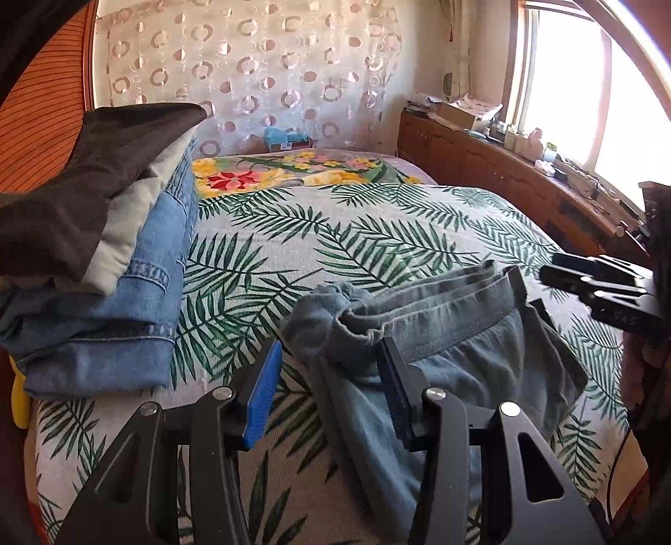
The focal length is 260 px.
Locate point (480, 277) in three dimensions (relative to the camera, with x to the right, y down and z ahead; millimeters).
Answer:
(119, -5, 180)

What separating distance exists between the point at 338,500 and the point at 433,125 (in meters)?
1.99

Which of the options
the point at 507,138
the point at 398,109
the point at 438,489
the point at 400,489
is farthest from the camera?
the point at 398,109

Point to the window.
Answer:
(587,84)

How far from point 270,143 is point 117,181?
69.18 inches

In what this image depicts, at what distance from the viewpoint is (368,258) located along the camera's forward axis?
0.745ft

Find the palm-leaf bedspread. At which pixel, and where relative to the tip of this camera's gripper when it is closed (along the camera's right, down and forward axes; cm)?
[336, 235], offset (0.7, -8.1, 11.8)

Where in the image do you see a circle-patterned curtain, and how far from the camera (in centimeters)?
(273,67), 128.1 centimeters

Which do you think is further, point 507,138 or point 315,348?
point 507,138

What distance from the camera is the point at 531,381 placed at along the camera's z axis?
134 mm

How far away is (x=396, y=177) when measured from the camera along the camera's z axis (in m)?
1.05

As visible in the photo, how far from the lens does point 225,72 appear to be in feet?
3.94

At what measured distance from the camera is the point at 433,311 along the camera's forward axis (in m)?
0.15

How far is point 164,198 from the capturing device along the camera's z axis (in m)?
0.15

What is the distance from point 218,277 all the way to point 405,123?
7.000 feet

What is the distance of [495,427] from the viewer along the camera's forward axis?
0.198 feet

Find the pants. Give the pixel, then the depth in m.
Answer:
(457,336), 0.153 m

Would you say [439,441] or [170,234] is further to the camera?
[170,234]

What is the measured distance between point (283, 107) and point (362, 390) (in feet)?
6.29

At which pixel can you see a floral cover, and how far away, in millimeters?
(294, 170), 983 millimeters

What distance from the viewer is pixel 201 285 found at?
19.1 centimetres

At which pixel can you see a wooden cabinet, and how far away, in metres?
(503, 168), 1.095 metres

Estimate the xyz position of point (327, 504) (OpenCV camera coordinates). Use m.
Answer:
(-0.001, 0.108, 0.094)
